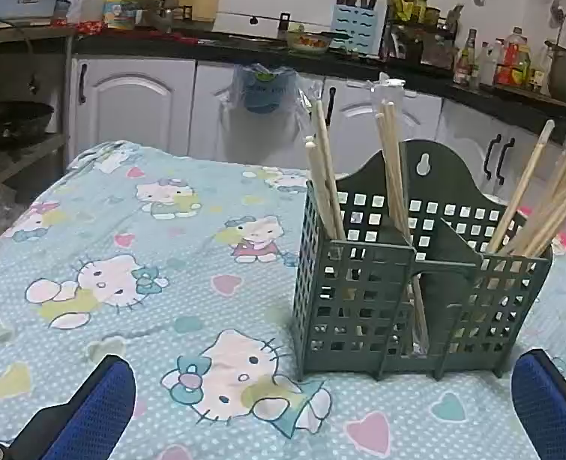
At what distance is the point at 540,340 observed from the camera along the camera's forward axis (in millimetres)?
376

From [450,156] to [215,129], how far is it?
119.3 cm

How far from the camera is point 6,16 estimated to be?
3.139 feet

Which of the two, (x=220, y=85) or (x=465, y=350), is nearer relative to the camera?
(x=465, y=350)

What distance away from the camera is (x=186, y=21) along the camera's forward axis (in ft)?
5.76

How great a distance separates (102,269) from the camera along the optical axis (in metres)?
0.40

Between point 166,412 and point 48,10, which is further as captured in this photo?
point 48,10

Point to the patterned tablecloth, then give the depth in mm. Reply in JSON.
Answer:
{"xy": [139, 285], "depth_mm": 387}

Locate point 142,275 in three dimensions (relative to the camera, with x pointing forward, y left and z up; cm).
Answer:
(40.5, 12.8, -4.0)

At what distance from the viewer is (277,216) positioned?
57.1 cm

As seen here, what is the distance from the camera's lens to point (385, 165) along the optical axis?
1.048 feet

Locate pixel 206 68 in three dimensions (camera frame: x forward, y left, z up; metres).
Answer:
(1.367, 0.243, 0.501)

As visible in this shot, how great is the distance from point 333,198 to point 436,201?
0.12 metres

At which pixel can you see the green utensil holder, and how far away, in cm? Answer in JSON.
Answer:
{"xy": [414, 299], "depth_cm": 31.4}

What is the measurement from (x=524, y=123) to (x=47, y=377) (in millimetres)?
1076

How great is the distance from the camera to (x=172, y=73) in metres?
1.37

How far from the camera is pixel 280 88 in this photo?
129.6cm

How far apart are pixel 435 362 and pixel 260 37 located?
177.6 centimetres

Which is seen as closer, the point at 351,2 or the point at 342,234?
the point at 342,234
